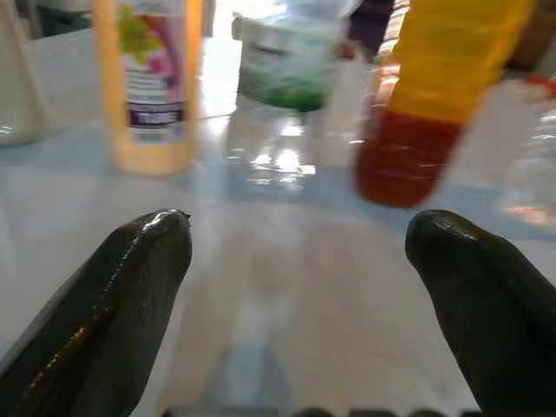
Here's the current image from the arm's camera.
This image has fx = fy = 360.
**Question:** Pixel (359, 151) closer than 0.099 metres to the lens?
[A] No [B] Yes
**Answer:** [A] No

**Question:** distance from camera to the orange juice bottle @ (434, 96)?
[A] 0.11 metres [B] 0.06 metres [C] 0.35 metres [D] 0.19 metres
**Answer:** [D] 0.19 metres

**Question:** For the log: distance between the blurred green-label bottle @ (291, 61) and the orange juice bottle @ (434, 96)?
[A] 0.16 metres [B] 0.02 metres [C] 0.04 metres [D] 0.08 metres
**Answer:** [D] 0.08 metres

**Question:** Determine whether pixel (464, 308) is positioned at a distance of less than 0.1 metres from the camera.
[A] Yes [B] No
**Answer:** [A] Yes

